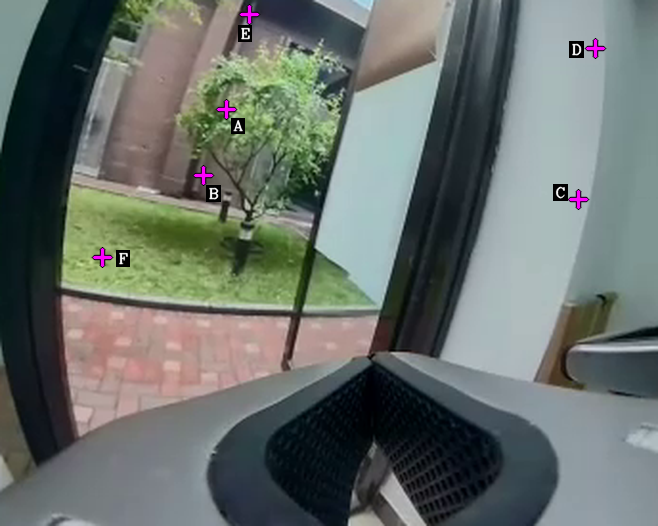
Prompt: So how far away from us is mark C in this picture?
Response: 0.48m

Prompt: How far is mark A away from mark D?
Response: 3.44m

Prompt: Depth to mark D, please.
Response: 0.38m

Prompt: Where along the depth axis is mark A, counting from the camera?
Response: 2.98m

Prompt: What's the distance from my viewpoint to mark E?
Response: 4.94m

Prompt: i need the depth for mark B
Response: 5.88m

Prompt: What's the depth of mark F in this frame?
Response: 2.26m

